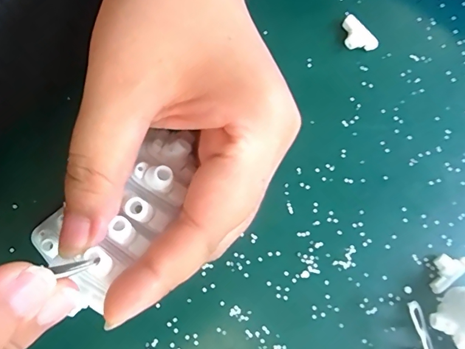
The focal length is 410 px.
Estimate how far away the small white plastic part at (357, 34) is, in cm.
22.8
